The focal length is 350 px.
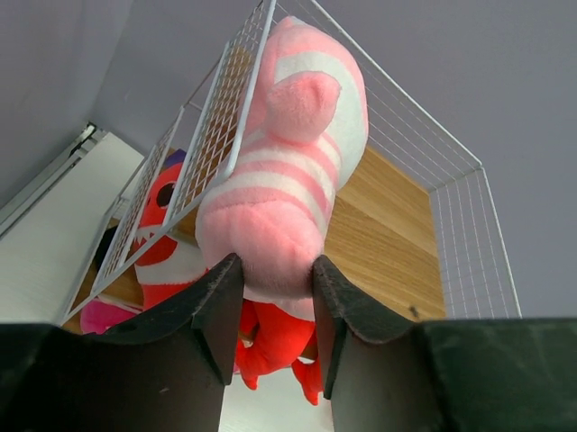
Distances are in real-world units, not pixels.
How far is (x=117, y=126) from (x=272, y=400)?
58.3cm

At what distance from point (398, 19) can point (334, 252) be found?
0.297 meters

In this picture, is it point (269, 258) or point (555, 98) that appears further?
point (555, 98)

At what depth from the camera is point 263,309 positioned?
1.167 ft

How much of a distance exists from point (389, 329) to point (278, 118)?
0.391 feet

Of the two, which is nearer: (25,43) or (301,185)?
(301,185)

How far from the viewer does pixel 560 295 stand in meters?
0.697

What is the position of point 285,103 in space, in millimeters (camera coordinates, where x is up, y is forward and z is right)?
(53, 159, -3)

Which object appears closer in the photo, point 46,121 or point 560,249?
point 46,121

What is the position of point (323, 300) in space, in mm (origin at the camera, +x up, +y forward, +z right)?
(-23, 103, 9)

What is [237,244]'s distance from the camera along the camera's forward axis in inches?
5.78

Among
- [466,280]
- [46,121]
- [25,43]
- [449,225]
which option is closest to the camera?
[25,43]

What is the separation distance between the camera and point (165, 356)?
6.0 centimetres

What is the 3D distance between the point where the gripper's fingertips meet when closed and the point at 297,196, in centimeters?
2.9

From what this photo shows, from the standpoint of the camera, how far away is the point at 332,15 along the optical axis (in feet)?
1.355

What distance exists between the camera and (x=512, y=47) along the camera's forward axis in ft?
1.274

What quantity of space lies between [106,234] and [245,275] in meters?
0.440

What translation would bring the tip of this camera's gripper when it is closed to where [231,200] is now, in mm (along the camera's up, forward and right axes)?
(25, 2, -20)

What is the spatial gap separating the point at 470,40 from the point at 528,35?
5.7cm

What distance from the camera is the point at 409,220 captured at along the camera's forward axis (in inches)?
15.11

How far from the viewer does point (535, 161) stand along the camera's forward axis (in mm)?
479

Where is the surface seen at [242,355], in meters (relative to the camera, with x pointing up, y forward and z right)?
(-0.146, 0.380, -0.053)

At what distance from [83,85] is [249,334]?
1.329 feet

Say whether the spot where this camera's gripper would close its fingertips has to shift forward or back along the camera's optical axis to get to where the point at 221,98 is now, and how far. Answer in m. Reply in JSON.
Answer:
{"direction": "forward", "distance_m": 0.093}

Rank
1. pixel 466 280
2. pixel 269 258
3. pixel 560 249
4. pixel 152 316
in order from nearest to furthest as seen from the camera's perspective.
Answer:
pixel 152 316 < pixel 269 258 < pixel 466 280 < pixel 560 249

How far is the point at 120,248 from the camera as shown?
0.313 meters

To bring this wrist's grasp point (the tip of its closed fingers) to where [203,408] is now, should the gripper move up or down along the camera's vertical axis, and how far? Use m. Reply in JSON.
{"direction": "down", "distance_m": 0.029}
